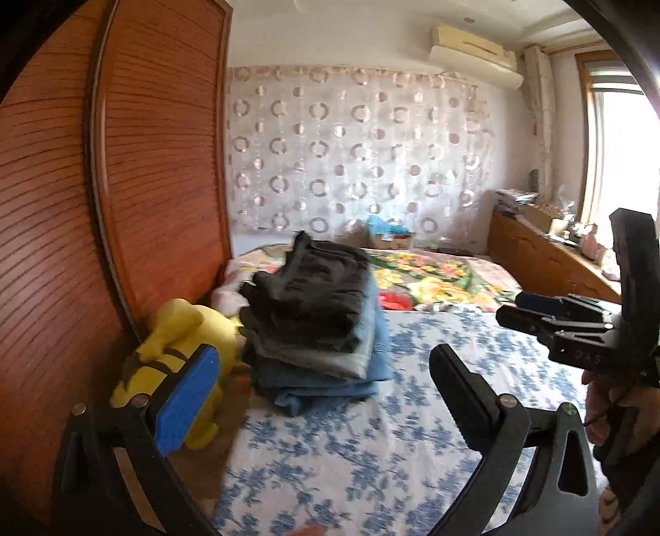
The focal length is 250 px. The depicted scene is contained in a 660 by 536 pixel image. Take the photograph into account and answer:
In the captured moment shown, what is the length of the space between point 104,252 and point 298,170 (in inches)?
65.47

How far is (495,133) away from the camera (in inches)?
60.38

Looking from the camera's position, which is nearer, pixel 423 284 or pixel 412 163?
pixel 423 284

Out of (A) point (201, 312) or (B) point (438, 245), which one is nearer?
(A) point (201, 312)

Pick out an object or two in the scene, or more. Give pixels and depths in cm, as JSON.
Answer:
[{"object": "bed", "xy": [413, 445], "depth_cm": 24.2}]

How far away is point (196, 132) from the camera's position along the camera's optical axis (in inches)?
30.30

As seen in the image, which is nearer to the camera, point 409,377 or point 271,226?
point 409,377

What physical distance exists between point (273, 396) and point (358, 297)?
0.513 ft

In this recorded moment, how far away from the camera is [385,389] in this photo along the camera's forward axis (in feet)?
1.057

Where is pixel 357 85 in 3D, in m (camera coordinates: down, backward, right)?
(-1.466, -1.532, 0.265)

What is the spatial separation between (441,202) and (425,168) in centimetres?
30.9

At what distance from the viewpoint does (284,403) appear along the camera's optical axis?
0.279 meters

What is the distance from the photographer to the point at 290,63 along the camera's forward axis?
1.470 metres

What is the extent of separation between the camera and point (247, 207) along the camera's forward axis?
2052 mm

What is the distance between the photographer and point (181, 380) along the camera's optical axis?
7.7cm

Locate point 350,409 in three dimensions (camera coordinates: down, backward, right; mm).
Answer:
(168, -297, 36)

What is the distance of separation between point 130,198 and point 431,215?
2.014 metres

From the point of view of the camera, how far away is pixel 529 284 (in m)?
1.394
